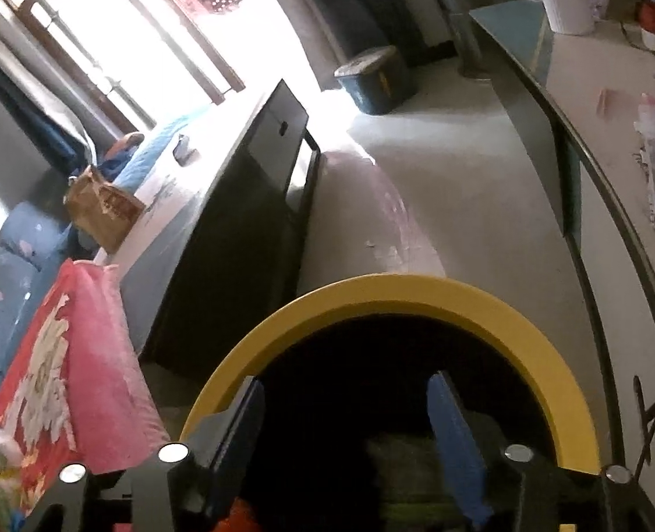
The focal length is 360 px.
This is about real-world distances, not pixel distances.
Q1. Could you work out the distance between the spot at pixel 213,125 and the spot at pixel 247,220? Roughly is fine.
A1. 23 inches or so.

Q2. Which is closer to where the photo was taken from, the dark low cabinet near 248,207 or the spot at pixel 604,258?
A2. That's the spot at pixel 604,258.

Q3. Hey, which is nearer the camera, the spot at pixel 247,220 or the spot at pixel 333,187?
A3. Closer: the spot at pixel 247,220

